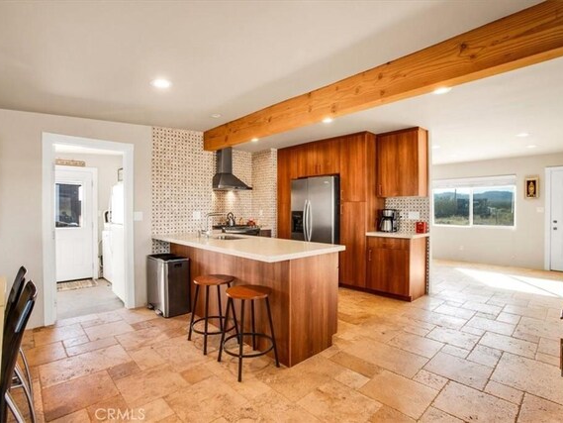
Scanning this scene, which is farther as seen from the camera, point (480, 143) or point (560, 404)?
point (480, 143)

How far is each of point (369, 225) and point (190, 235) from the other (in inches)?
104

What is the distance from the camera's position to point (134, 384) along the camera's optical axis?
219cm

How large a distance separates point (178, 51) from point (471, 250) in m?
7.67

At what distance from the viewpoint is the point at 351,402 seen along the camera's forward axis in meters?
2.03

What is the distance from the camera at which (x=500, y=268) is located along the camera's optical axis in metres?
6.56

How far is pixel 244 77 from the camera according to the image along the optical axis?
2.52m

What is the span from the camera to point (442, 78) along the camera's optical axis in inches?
80.8

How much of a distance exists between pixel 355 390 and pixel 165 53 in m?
2.69

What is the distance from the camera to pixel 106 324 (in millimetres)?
3337

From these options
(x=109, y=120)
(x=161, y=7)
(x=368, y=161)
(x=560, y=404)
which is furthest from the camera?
(x=368, y=161)

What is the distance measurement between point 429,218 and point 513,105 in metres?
1.79

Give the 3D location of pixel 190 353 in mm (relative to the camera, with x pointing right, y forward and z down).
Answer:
(-808, 2676, 1250)

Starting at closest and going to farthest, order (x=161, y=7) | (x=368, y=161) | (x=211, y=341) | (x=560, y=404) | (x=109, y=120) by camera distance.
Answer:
(x=161, y=7) → (x=560, y=404) → (x=211, y=341) → (x=109, y=120) → (x=368, y=161)

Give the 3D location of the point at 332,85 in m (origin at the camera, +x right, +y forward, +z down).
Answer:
(0.45, 2.71, -1.11)

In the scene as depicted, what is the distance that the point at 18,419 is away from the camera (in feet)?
4.34

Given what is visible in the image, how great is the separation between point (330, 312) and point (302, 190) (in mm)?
2806

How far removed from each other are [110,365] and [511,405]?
2926mm

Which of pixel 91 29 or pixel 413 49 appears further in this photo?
pixel 413 49

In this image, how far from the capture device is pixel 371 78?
2440 millimetres

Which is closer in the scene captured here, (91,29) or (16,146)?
(91,29)

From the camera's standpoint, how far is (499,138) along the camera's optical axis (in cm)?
494

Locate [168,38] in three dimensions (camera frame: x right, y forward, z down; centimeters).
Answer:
(-71, 190, -109)
